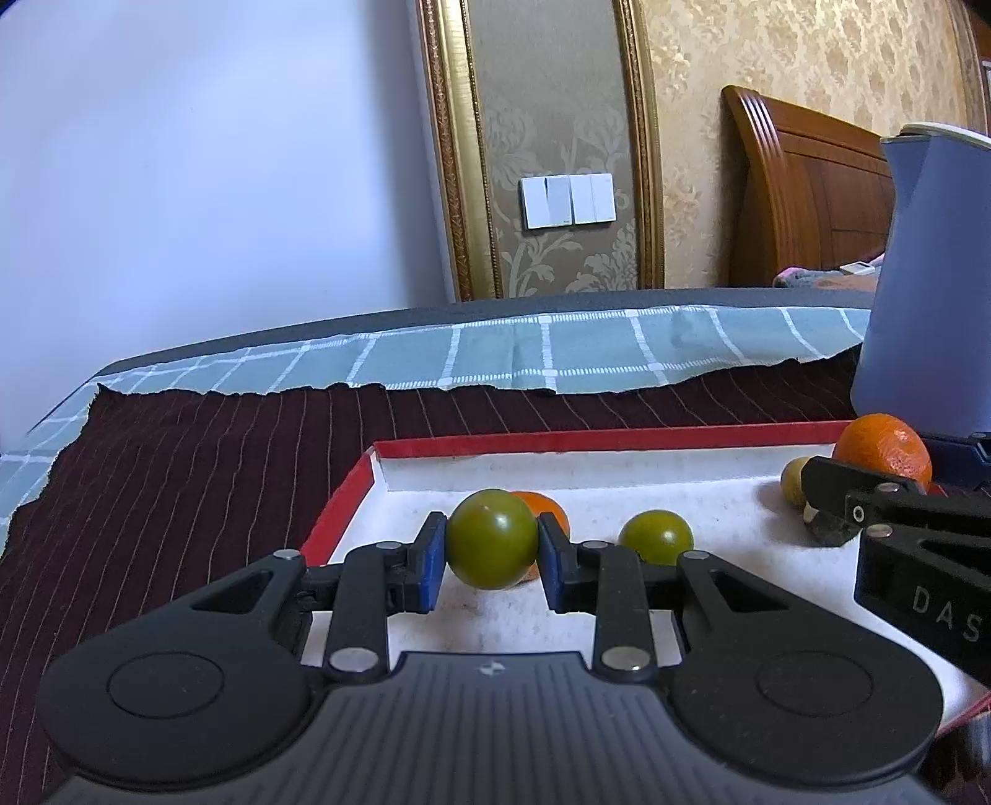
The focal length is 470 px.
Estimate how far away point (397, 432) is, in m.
0.33
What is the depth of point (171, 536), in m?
0.24
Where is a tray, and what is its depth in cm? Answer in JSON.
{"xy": [717, 476], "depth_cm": 23.9}
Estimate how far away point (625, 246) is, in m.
0.81
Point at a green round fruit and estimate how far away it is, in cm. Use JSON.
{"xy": [490, 543], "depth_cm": 13.4}
